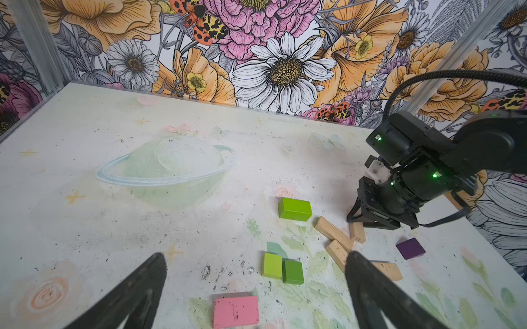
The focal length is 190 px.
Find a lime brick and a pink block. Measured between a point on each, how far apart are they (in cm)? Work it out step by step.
Lime brick: at (293, 209), depth ≈ 36.3 cm
Pink block: at (235, 311), depth ≈ 24.6 cm
Difference across the image ≈ 13.9 cm
Depth difference = 36.3 − 24.6 = 11.7 cm
Total distance = √(difference across the image² + depth difference²) = √(13.9² + 11.7²) = 18.2 cm
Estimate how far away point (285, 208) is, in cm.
36.0
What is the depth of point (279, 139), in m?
0.56
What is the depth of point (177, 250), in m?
0.29
